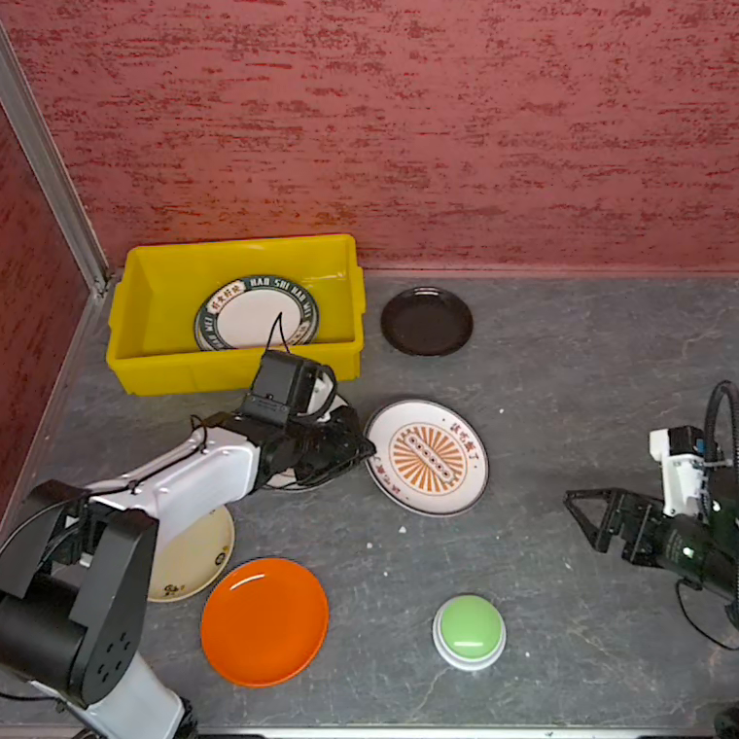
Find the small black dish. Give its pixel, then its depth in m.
(424, 319), 1.167 m
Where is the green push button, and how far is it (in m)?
(469, 632), 0.832 m
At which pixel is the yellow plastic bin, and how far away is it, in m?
(155, 347), 1.130 m
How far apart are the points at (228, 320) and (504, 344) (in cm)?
45.0
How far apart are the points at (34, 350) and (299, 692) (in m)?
0.656
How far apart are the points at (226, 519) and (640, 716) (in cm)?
55.2
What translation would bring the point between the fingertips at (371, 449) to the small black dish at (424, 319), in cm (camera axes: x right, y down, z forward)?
7.6, -17.9, 24.1
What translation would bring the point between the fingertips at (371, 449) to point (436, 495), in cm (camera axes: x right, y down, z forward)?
8.5, 6.1, 0.3
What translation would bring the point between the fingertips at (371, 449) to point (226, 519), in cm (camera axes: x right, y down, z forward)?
-19.2, 9.2, 0.2
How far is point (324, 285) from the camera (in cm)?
120.7
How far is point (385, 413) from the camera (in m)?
0.965
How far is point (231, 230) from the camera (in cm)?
121.3
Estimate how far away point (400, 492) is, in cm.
90.6
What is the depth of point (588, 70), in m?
0.983
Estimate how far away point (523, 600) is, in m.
0.884
